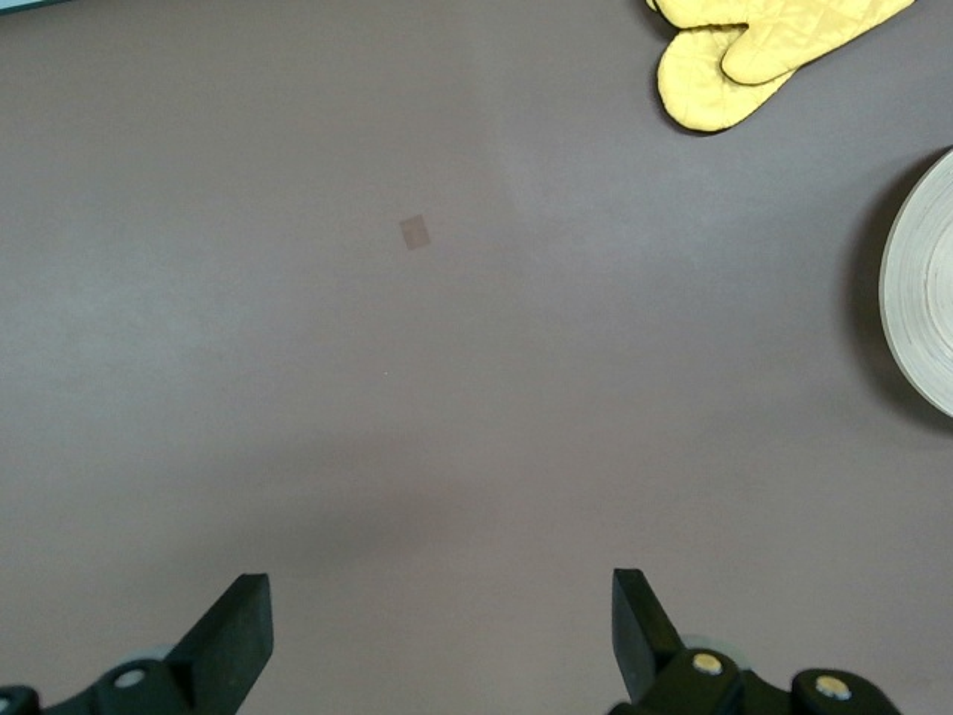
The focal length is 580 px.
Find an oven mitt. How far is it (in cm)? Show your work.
Pixel: (703, 100)
Endpoints: (675, 37), (750, 112)
Size in the image = √((750 - 675)² + (112 - 37)²) = 106 px
Real size ≈ 9.9 cm
Distance = focal length × real size / size in the image = 580 × 9.9 / 106 = 54.2 cm
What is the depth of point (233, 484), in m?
0.595
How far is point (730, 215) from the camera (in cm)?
56.2
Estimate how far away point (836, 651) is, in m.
0.602
